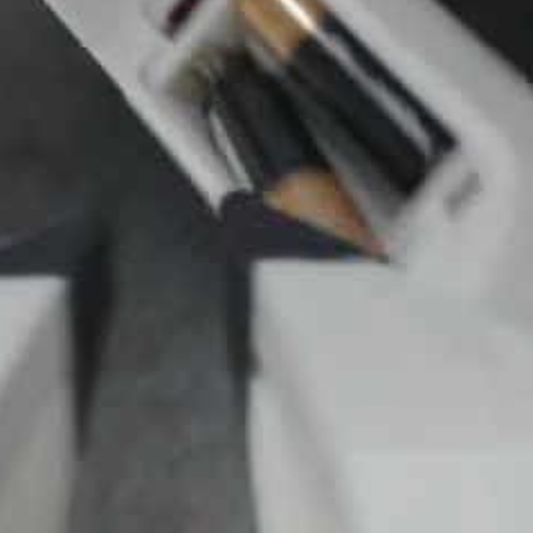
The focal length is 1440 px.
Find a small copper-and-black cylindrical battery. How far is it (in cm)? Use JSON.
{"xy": [291, 23], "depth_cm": 22.4}
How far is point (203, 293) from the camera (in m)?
0.259
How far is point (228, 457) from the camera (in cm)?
25.2
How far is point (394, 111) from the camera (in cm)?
21.0
